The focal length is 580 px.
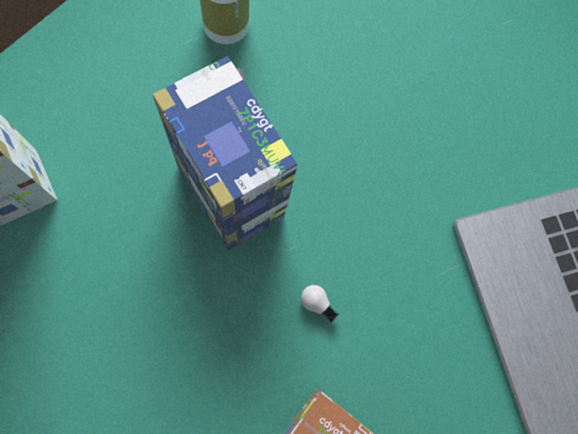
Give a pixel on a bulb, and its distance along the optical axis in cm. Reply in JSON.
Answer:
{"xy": [318, 301], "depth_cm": 51.5}

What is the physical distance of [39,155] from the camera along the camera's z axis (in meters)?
0.552

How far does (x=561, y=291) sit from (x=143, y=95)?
44.4cm

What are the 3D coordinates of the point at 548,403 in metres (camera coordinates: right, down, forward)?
(0.232, 0.166, 0.518)

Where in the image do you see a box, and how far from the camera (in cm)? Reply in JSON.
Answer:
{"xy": [227, 151], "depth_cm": 40.3}

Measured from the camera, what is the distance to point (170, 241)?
1.775ft

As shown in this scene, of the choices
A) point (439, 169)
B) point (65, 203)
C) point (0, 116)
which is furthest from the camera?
point (439, 169)

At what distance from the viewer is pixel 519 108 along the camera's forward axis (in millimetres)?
601

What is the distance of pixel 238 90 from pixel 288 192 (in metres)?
0.095

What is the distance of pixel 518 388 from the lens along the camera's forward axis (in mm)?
519

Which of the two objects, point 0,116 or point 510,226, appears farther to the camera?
point 510,226

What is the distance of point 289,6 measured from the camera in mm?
611

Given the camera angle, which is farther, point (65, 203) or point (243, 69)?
point (243, 69)

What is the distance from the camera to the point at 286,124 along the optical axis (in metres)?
0.578

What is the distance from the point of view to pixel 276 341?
0.526 meters

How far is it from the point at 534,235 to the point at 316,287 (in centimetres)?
21.9

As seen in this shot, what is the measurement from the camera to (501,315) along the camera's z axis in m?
0.534

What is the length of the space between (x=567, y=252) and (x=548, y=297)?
4.9 centimetres

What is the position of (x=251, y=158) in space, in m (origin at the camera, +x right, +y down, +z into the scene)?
(-0.026, -0.040, 0.403)
